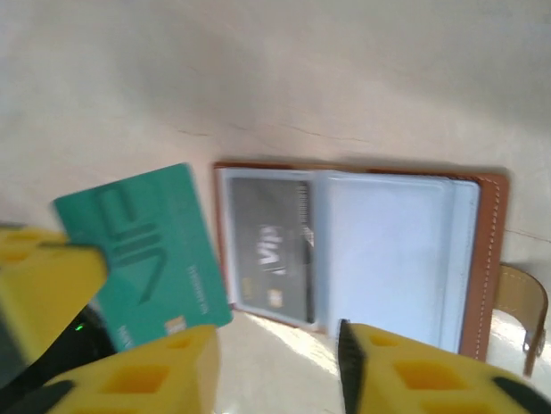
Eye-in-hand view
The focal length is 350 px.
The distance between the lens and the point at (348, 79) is 0.167 metres.
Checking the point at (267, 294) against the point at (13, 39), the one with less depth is the point at (267, 294).
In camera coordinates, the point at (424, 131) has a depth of 0.156 metres.
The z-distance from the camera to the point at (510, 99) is 0.136 metres.
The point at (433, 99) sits 0.150 metres from the camera.
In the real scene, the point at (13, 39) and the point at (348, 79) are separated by 0.317 metres, point to point.
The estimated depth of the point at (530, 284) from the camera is 0.147 metres.
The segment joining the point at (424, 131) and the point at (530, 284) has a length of 0.079 metres.
